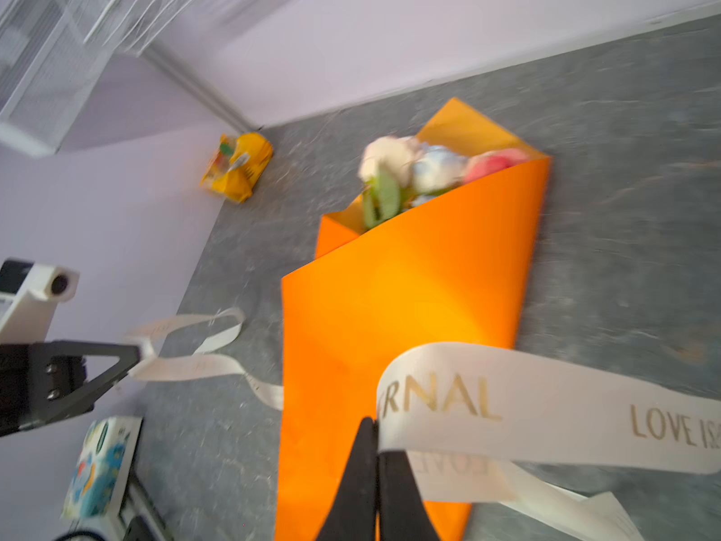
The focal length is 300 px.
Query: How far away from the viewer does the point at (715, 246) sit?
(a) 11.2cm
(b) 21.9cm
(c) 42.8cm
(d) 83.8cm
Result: b
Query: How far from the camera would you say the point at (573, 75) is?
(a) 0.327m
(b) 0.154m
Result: a
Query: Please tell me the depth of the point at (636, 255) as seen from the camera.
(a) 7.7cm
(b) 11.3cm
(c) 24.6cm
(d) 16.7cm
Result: c
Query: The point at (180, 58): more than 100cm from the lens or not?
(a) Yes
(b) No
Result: b
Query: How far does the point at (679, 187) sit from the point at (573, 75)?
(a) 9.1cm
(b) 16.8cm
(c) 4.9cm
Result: b
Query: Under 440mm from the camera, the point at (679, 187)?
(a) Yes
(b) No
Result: a
